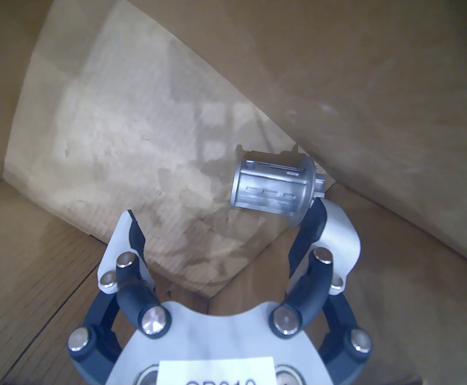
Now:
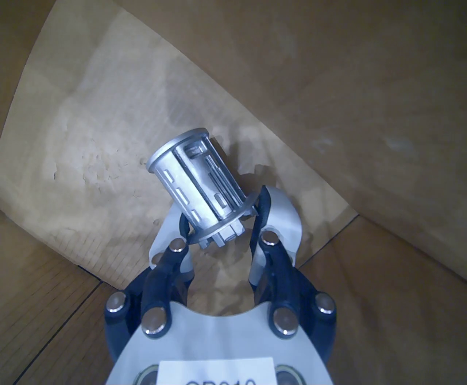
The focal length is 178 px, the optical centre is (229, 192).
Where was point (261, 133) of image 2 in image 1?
[249, 109]
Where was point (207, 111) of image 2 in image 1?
[200, 90]
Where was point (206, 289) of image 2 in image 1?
[205, 251]
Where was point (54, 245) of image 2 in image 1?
[67, 217]
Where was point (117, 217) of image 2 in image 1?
[124, 188]
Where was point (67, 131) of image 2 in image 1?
[75, 112]
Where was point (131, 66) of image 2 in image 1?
[130, 50]
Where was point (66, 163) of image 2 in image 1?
[76, 141]
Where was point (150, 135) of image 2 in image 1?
[150, 113]
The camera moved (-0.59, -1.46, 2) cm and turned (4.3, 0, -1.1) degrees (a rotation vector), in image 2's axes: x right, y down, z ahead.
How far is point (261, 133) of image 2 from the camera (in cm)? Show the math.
Same point in image 1: (249, 109)
Lens distortion: small
Corrected for the turn = (249, 109) rotated by (-4.3, 0, 1.1) degrees = (250, 125)
Disparity in x = 250 - 261 = -11 px
Pixels from centre = 250 - 229 = 21 px
Depth = (focal length · move right - pixels from centre · move ahead) / disparity = (178 · (-0.59) - 21 · 2) / (-11) = (-105.02 - 42) / (-11) = -147.02 / (-11) = 13.4 cm
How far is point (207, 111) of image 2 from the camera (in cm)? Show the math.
Same point in image 1: (200, 90)
Lens distortion: small
Corrected for the turn = (200, 90) rotated by (-4.3, 0, 1.1) degrees = (203, 107)
Disparity in x = 203 - 207 = -4 px, too small to triangulate
Depth by eye ≈ 12.9 cm
